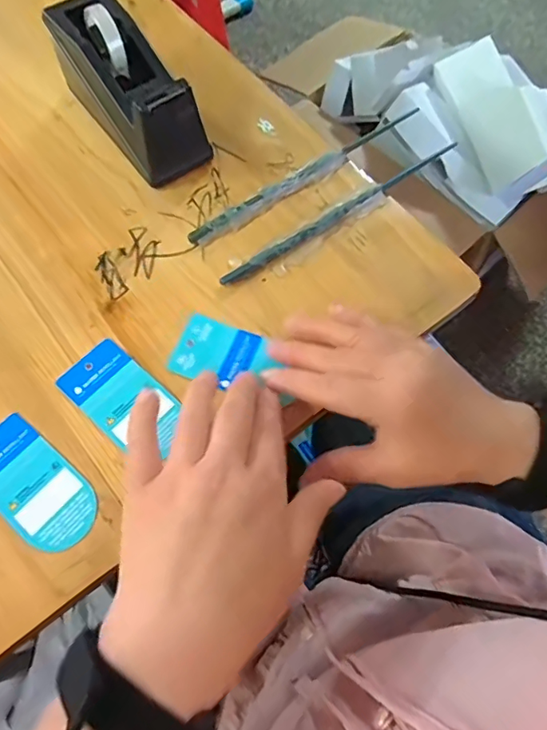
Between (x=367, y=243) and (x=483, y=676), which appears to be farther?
(x=367, y=243)

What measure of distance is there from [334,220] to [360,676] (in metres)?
0.311

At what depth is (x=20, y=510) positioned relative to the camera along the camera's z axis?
29.7cm

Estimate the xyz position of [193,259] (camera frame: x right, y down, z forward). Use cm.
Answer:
(-6.0, -7.9, 37.2)

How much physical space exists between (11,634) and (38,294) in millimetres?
223

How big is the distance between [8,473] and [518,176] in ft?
2.703

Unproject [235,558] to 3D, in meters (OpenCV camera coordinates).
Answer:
(-0.017, 0.090, 0.225)

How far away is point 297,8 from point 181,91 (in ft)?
5.349

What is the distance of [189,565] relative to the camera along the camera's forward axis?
214 millimetres

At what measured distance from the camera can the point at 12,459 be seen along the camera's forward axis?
1.020 ft

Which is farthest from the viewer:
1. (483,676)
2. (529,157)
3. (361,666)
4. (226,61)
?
(529,157)

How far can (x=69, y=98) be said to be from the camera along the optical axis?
1.462 feet

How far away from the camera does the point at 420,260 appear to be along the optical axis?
0.373 metres

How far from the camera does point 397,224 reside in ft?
1.284

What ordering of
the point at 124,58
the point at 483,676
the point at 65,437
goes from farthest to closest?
the point at 124,58 → the point at 65,437 → the point at 483,676

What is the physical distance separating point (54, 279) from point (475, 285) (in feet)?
1.024

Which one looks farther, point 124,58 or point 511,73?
point 511,73

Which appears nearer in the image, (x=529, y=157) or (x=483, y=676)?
(x=483, y=676)

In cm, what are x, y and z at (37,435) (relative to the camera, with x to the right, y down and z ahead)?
(-15.3, 4.6, 31.7)

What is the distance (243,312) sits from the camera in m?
0.354

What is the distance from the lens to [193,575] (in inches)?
8.35

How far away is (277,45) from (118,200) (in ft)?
4.996

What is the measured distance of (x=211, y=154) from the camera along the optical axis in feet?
1.326
